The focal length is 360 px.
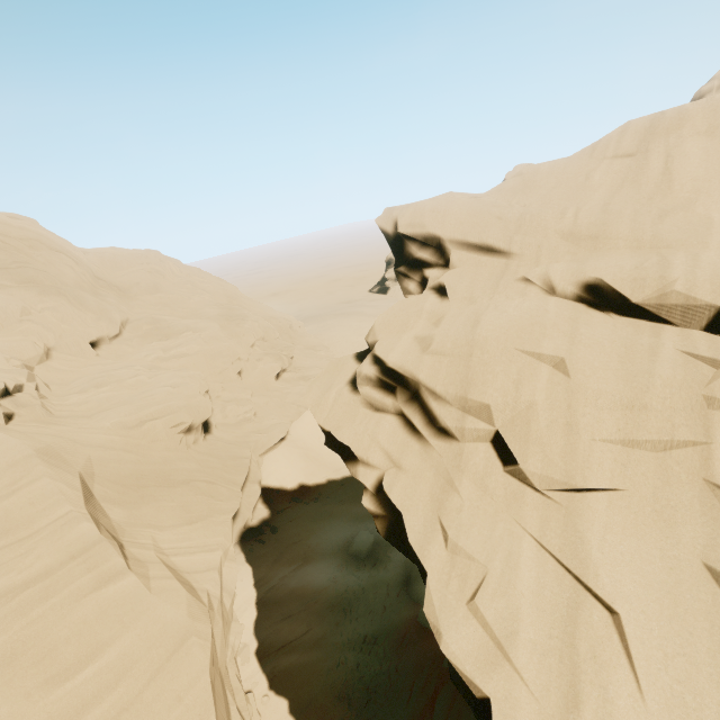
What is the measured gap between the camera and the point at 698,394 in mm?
4145

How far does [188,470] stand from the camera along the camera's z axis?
63.1ft

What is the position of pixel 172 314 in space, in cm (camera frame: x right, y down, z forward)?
(-1702, -414, 3272)

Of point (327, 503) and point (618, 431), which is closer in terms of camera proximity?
point (618, 431)

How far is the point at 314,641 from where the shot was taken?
679 inches

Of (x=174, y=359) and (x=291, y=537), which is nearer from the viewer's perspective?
(x=291, y=537)

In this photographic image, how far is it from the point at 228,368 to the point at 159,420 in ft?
36.5

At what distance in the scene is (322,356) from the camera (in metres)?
49.7

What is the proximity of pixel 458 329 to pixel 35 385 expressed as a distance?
22.0m

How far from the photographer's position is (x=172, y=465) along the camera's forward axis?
1880 centimetres

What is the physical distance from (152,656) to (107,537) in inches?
154

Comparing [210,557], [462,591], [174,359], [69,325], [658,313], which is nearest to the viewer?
[462,591]

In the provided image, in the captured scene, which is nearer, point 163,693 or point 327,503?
point 163,693

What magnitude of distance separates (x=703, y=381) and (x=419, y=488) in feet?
12.4

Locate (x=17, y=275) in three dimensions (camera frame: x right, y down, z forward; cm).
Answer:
(-2132, -529, 2241)

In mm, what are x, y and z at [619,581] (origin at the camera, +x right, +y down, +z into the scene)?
(2621, 2234, 3639)

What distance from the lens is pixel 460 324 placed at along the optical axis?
19.6ft

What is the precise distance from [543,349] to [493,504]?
7.33 feet

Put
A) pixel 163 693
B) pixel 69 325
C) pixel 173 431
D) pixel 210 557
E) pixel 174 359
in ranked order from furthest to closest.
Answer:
pixel 174 359, pixel 69 325, pixel 173 431, pixel 210 557, pixel 163 693

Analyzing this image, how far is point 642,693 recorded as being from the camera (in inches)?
119

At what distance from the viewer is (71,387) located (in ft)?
66.4

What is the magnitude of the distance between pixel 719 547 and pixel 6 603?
48.2ft

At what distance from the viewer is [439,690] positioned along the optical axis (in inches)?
560
